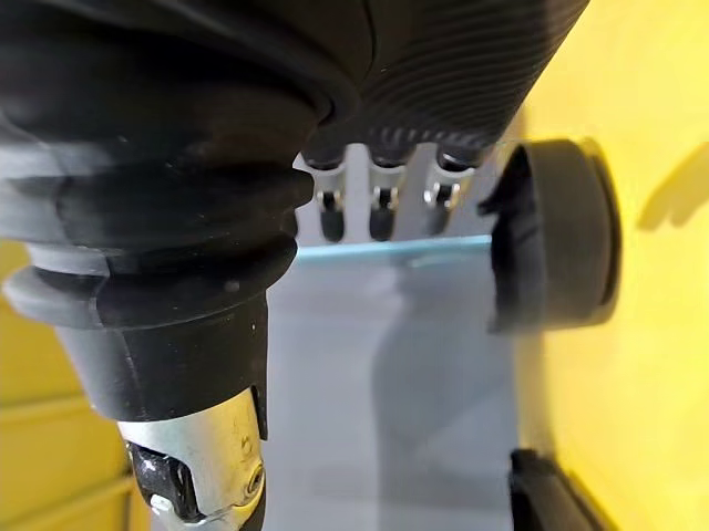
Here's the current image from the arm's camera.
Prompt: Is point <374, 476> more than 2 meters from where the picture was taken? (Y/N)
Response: N.

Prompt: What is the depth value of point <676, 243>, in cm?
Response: About 21.0 centimeters.

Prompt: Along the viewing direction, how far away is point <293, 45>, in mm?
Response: 46 millimeters or so.

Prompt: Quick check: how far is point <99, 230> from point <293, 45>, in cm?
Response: About 3.8 centimeters apart.

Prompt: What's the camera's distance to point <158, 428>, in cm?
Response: Estimated at 7.8 centimeters.

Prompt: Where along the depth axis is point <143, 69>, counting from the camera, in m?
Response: Around 0.041 meters.

